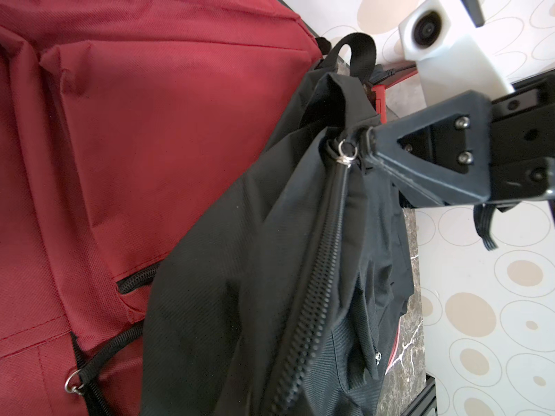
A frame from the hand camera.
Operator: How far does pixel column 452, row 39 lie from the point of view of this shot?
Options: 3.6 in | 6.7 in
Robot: 6.7 in
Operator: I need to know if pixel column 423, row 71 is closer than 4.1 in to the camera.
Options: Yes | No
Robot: No
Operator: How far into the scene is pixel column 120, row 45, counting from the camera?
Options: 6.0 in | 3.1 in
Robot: 6.0 in
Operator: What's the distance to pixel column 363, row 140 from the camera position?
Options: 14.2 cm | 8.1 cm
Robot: 14.2 cm
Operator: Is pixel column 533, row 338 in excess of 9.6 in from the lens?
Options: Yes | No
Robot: Yes
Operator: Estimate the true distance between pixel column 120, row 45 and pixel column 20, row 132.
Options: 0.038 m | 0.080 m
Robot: 0.080 m
